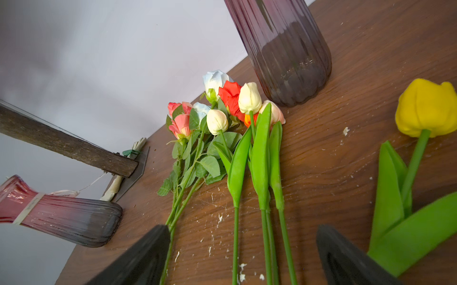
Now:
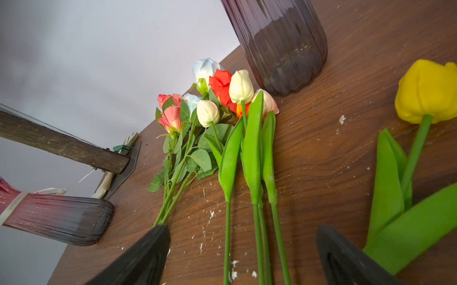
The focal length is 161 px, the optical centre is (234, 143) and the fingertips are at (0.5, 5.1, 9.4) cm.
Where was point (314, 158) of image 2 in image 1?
[319, 166]
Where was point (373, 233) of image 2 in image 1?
[375, 239]
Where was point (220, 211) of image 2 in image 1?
[228, 216]
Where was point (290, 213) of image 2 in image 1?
[296, 219]
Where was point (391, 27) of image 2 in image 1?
[392, 45]
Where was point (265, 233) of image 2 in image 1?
[272, 237]
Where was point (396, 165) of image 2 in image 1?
[397, 176]
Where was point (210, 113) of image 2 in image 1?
[219, 122]
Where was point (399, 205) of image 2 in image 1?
[399, 213]
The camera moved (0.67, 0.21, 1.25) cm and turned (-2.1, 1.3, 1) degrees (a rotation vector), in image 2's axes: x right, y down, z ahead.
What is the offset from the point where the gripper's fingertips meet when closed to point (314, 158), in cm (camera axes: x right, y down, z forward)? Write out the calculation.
Match in image 1: (319, 166)
Lens distortion: small
Corrected for the turn = (319, 166) rotated by (2.1, -1.3, -1) degrees = (314, 158)
Disparity in x = 314 − 314 = 0 px, too small to triangulate
Depth by eye ≈ 16.9 cm
Right of the camera ≈ 8.3 cm
Down from the camera ≈ 1.4 cm
From the fingertips = (right, down, depth) − fingertips = (8.3, 1.4, 16.9) − (0.5, 5.1, 9.4) = (7.8, -3.7, 7.5) cm
Between the fingers? no
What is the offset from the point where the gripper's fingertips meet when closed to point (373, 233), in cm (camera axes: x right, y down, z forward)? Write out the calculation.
Match in image 1: (375, 239)
Lens distortion: small
Corrected for the turn = (375, 239) rotated by (2.1, -1.3, -1) degrees = (367, 227)
Disparity in x = 367 − 373 = -6 px, too small to triangulate
Depth by eye ≈ 10.5 cm
Right of the camera ≈ 9.0 cm
Down from the camera ≈ 5.6 cm
From the fingertips = (right, down, depth) − fingertips = (9.0, 5.6, 10.5) − (0.5, 5.1, 9.4) = (8.5, 0.5, 1.1) cm
Between the fingers? no
